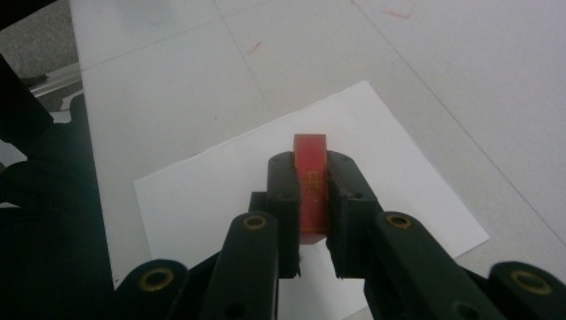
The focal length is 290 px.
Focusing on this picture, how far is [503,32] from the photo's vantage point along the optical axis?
0.616 ft

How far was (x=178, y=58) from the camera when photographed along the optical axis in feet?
0.653

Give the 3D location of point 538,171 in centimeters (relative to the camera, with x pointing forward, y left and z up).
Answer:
(14.7, -13.0, -0.6)

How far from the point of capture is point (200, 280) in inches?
2.51

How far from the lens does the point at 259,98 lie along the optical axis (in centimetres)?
18.0

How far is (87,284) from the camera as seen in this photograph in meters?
0.155

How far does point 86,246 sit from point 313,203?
0.162 metres

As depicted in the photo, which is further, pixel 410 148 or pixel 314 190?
pixel 410 148

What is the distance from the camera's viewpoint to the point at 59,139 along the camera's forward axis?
0.857 ft

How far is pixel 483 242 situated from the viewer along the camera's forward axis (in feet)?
0.439

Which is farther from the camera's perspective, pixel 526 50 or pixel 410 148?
pixel 526 50

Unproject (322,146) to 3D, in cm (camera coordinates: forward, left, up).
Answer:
(10.1, -1.4, 0.5)

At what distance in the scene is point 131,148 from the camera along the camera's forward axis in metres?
0.171

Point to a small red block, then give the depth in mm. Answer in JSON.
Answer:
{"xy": [310, 180], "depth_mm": 94}

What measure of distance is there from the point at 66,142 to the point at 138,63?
12.2 cm

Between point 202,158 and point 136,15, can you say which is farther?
point 136,15

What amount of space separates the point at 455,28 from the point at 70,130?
0.328 m

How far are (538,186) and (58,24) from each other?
1445 mm
